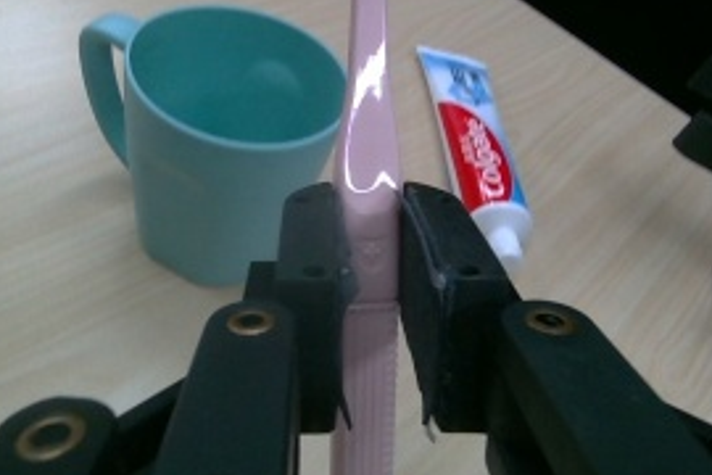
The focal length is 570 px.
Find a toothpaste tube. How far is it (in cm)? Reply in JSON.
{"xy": [475, 141], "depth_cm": 34.8}
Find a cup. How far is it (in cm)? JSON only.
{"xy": [217, 120], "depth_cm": 27.5}
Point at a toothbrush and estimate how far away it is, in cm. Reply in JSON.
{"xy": [365, 162], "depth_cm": 9.9}
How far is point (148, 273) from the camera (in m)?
0.264
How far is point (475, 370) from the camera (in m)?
0.077
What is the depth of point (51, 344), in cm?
23.1
